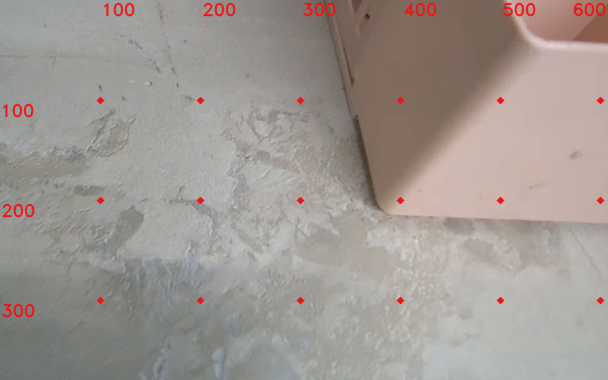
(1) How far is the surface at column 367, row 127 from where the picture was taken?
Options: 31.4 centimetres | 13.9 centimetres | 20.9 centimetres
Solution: 20.9 centimetres
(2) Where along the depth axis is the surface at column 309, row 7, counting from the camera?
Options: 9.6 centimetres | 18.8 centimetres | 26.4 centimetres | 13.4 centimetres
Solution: 26.4 centimetres
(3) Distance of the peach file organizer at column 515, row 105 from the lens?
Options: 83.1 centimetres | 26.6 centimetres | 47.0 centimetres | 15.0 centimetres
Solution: 15.0 centimetres
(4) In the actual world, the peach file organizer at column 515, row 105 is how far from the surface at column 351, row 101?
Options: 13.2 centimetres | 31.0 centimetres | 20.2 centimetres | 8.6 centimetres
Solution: 8.6 centimetres
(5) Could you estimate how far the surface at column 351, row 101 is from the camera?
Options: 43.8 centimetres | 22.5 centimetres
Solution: 22.5 centimetres
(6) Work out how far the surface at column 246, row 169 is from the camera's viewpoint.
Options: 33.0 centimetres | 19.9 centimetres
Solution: 19.9 centimetres
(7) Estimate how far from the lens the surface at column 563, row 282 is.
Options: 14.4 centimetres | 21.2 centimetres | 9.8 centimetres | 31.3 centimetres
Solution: 21.2 centimetres
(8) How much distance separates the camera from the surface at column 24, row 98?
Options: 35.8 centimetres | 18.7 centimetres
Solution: 18.7 centimetres
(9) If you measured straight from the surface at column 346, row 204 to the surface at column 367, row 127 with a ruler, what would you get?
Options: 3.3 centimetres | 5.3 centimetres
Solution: 3.3 centimetres
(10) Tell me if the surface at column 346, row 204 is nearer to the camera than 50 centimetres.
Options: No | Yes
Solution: Yes
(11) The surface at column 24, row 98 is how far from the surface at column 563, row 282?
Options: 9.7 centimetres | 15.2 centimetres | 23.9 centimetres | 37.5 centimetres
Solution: 23.9 centimetres
